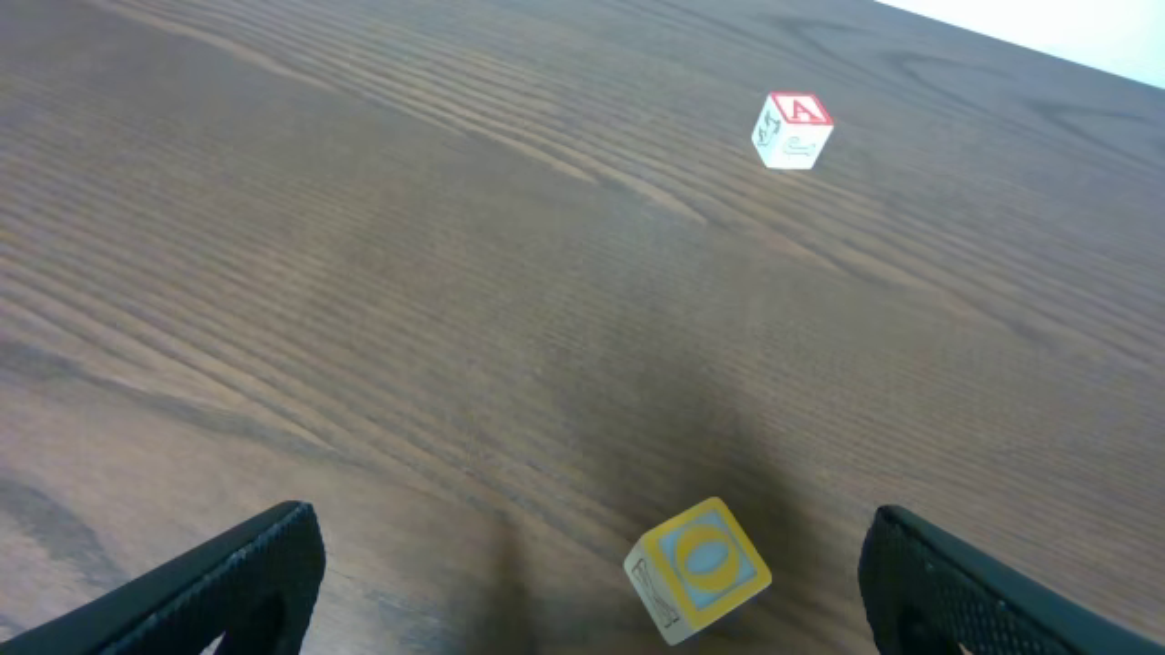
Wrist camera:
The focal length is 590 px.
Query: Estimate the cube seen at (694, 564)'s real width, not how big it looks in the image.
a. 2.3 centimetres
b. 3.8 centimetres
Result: b.
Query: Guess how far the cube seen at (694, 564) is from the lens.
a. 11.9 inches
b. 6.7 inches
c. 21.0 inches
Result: b.
